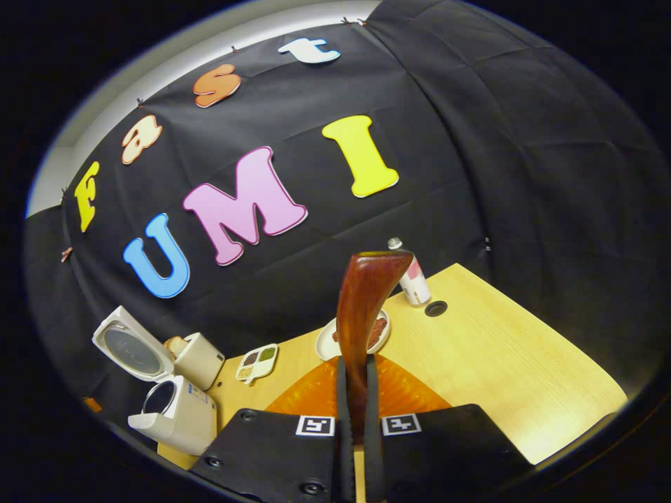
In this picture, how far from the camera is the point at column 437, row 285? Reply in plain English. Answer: From where the picture was taken, the point at column 437, row 285 is about 50.6 centimeters away.
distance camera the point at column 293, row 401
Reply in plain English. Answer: By my estimate, the point at column 293, row 401 is 8.1 centimeters from the camera.
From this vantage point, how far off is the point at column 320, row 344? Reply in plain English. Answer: Relative to the camera, the point at column 320, row 344 sits at a depth of 51.1 centimeters.
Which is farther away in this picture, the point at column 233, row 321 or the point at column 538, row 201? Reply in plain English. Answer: Out of the point at column 233, row 321 and the point at column 538, row 201, the one further from the camera is the point at column 233, row 321.
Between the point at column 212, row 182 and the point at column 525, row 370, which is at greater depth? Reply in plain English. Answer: Of the point at column 212, row 182 and the point at column 525, row 370, the more remote from the camera is the point at column 212, row 182.
